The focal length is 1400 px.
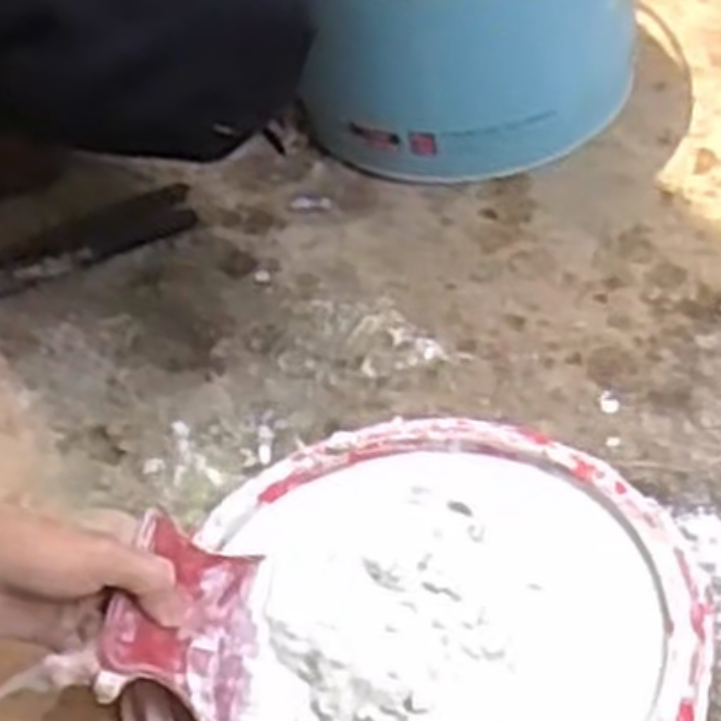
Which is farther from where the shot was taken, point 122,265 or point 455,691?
point 122,265

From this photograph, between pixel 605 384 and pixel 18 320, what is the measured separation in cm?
41.2

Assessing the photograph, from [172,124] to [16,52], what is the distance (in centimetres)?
9.0

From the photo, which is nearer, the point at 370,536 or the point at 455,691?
the point at 455,691

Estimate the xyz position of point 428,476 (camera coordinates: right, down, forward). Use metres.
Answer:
(0.040, 0.069, 0.827)

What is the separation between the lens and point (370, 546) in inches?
31.17

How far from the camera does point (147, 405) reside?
3.055 feet

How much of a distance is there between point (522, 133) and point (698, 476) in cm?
32.4

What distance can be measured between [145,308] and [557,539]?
0.360 meters

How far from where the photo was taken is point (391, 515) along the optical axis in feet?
2.655

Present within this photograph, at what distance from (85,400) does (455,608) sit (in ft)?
1.035

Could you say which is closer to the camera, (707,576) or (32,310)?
(707,576)

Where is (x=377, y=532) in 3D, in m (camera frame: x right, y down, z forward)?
(0.010, 0.099, 0.800)

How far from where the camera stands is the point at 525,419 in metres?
0.868

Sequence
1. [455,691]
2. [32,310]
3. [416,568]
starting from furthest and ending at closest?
1. [32,310]
2. [416,568]
3. [455,691]

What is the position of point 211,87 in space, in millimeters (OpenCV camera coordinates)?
(-84, -154, 833)

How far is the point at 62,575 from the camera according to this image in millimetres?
682

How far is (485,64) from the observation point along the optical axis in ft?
3.242

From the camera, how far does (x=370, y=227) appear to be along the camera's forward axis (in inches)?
40.55

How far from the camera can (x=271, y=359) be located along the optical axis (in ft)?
3.088

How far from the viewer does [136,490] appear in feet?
2.895

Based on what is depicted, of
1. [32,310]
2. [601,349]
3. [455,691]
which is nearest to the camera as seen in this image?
[455,691]

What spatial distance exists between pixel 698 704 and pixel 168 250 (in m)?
0.524
